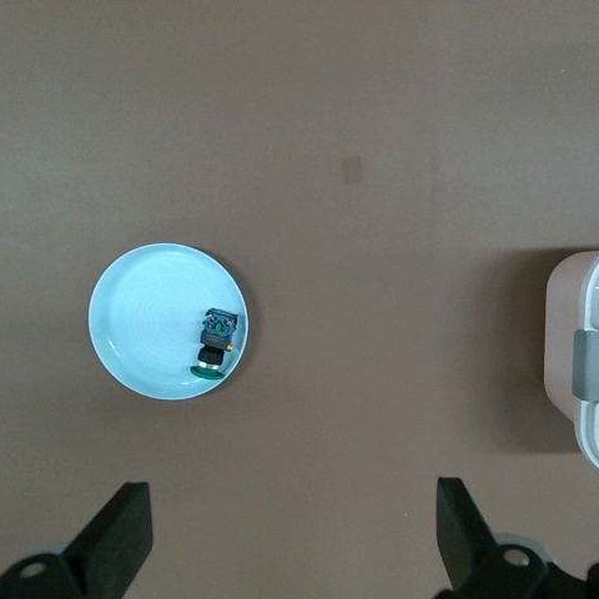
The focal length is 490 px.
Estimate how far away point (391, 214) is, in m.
0.561
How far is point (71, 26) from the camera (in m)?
0.530
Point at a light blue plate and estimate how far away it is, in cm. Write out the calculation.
Location: (152, 298)
Endpoints: (114, 376), (222, 267)
Span in pixels = √((222 − 114)² + (376 − 267)²) = 153 px
Real span ≈ 18.3 cm
Depth = focal length × real span ÷ span in pixels = 490 × 18.3 ÷ 153 = 58.6 cm
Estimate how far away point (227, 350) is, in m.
0.554
